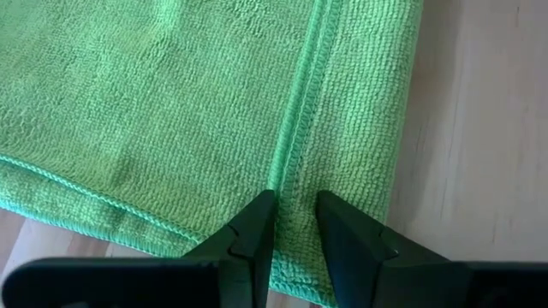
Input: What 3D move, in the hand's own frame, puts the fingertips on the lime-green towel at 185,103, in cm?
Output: 5.1 cm left / 3.5 cm up / 2.9 cm forward
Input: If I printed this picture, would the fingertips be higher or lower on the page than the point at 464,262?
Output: higher
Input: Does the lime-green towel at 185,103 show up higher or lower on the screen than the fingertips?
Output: higher
